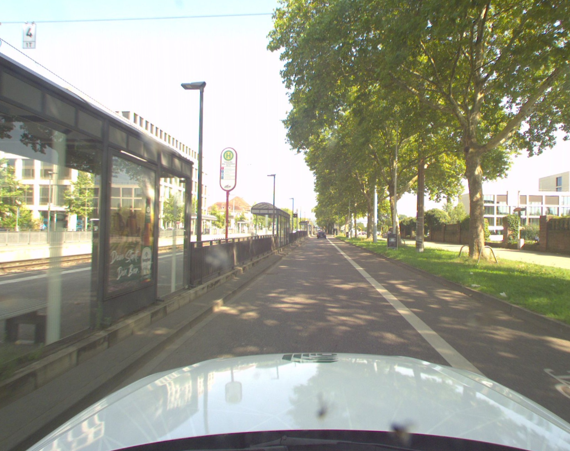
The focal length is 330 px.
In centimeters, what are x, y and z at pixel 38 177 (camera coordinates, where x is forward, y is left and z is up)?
(5107, 3578, 687)

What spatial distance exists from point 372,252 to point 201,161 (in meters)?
16.0

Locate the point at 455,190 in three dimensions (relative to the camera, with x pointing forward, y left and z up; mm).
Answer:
(39633, -20843, 4238)

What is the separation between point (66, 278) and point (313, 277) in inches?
264

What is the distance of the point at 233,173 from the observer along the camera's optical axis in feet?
35.6

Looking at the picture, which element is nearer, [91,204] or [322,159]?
[322,159]

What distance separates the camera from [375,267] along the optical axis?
13.9 metres

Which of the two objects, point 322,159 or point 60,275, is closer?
point 60,275

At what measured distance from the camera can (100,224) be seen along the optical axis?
185 feet

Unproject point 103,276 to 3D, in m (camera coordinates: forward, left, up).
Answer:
(8.25, 4.29, -1.19)

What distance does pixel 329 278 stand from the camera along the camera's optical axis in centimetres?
1083

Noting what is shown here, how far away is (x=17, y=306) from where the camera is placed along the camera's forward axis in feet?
17.3

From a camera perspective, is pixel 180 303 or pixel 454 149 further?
pixel 454 149

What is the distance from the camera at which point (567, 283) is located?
813 centimetres

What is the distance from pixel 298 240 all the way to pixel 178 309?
33.1 m

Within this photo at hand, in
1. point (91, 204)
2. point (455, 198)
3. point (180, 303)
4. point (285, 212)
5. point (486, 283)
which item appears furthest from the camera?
point (91, 204)

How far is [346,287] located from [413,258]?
8.12 meters

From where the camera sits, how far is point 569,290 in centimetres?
718

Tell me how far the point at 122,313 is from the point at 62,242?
77.0ft

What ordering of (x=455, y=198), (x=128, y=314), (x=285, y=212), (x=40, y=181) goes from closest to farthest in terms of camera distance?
(x=128, y=314)
(x=285, y=212)
(x=455, y=198)
(x=40, y=181)

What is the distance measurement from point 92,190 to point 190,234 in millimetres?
42482

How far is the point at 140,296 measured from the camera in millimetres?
5018

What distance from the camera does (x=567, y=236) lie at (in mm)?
20010
